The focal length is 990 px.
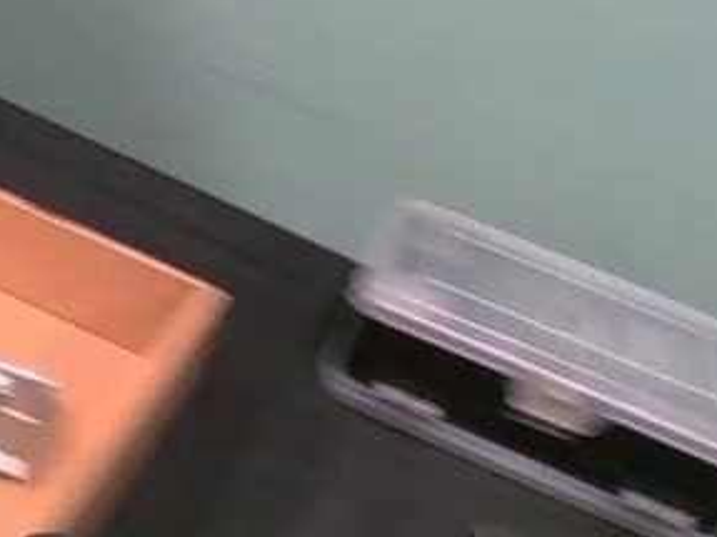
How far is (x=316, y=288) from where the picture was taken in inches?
17.32

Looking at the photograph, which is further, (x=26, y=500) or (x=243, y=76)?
(x=243, y=76)

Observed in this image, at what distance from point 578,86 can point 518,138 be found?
0.053 metres

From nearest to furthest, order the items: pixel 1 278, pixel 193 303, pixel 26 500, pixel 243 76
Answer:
pixel 26 500 < pixel 193 303 < pixel 1 278 < pixel 243 76

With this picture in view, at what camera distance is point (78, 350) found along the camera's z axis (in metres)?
0.344

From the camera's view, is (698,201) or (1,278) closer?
(1,278)

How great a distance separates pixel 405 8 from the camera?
26.90 inches

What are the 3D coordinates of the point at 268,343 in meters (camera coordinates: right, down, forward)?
(-0.037, 0.030, 0.395)

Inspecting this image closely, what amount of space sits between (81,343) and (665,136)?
0.456m

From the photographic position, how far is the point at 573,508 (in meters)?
0.378

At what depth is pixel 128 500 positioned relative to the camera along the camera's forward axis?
30.1cm

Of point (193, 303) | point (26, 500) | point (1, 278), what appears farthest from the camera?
point (1, 278)

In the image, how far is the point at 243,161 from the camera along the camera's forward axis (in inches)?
30.20

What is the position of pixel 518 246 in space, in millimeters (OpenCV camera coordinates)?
(65, -10, 425)

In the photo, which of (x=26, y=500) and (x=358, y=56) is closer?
(x=26, y=500)

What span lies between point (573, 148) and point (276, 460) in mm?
420

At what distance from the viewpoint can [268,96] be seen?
2.417 feet

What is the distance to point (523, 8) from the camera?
2.177ft

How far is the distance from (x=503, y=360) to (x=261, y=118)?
43.5 centimetres

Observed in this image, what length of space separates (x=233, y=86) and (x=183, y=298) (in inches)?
16.80

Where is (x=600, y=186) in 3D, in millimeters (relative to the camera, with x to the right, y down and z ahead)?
(161, -57, 701)

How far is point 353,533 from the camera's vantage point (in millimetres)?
327

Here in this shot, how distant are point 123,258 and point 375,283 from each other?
0.302ft
